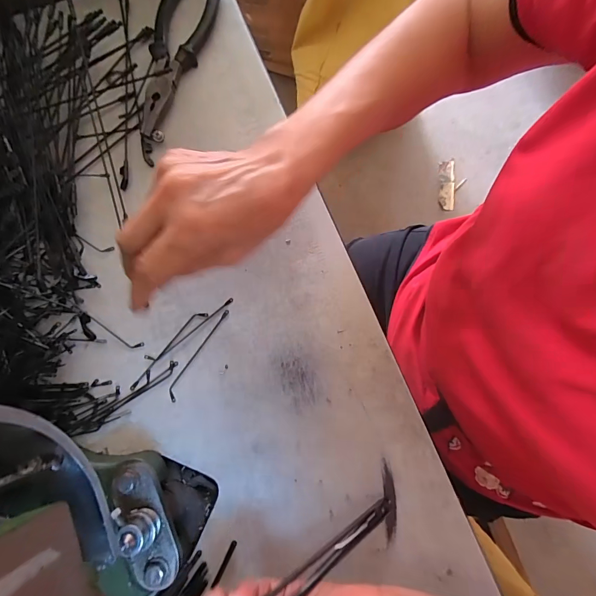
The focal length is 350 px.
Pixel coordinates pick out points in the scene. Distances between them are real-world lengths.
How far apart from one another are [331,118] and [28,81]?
28.9 centimetres

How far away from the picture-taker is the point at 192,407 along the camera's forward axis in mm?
278

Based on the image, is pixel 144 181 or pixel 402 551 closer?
pixel 402 551

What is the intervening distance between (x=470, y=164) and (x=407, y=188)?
0.258 metres

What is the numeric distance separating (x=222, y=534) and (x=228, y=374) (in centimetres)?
12.2

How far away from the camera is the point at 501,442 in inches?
10.05

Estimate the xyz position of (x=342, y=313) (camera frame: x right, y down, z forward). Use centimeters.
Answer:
(3.7, 1.5, 29.9)

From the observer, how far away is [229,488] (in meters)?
0.265

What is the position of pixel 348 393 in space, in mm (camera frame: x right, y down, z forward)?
(40, 80, 284)

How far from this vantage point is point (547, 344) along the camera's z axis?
0.692 ft

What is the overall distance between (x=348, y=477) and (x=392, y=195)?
3.523 ft

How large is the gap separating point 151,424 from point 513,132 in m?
1.377

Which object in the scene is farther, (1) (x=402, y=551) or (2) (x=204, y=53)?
(2) (x=204, y=53)

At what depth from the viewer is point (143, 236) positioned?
20.6 centimetres

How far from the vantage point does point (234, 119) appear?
0.338 metres

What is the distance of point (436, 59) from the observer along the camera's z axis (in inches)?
10.64

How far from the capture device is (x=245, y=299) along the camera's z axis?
30.0 cm

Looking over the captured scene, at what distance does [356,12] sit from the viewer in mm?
914

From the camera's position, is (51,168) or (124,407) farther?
(51,168)

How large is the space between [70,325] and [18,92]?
218mm

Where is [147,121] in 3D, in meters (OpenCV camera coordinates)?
(-0.138, -0.160, 0.319)

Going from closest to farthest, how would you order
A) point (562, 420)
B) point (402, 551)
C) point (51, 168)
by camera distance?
point (562, 420)
point (402, 551)
point (51, 168)

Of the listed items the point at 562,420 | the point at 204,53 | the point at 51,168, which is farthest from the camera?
the point at 204,53
